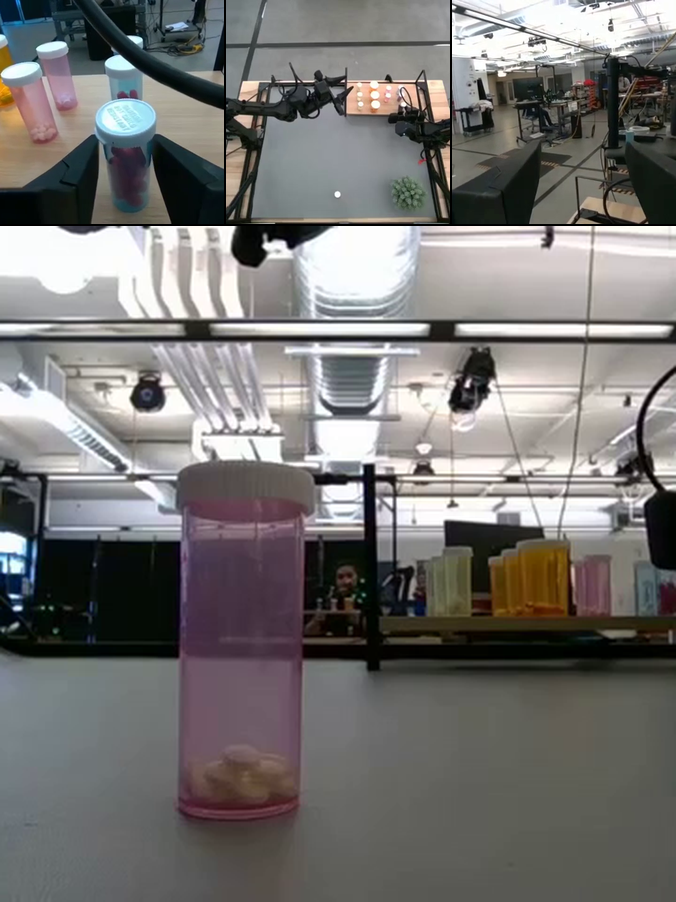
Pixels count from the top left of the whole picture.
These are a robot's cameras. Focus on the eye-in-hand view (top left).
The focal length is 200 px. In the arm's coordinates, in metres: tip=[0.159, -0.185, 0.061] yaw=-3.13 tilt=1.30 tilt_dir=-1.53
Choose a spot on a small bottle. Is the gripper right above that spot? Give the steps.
Small bottle: at (126, 156)
Where the gripper would land: (130, 145)
Gap right in the picture: about -0.003 m
Gap up in the picture: about -0.017 m
Picture right, in the arm's axes = (cos(yaw), sin(yaw)) = (cos(-3.13), sin(-3.13)) = (-1.000, -0.012)
Picture up, in the arm's axes = (-sin(yaw), cos(yaw)) = (0.012, -1.000)
Move = gap right * picture right + gap up * picture up = -0.003 * (-1.000, -0.012) + (-0.017) * (0.012, -1.000) = (0.003, 0.017) m
Target = tip + move = (0.159, -0.185) + (0.003, 0.017) = (0.162, -0.168) m
Length of the move = sqrt(0.003^2 + 0.017^2) = 0.017 m
Lined up (within 0.02 m)? 0.017 < 0.02, so yes
